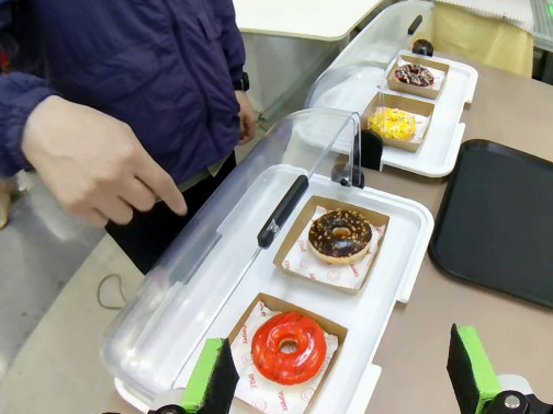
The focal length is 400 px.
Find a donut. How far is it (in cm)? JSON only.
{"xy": [292, 330], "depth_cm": 47.1}
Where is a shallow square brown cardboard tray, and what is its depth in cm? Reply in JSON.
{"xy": [274, 303], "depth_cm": 51.3}
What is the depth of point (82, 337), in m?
1.430
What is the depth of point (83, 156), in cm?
31.7
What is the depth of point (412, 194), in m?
0.667
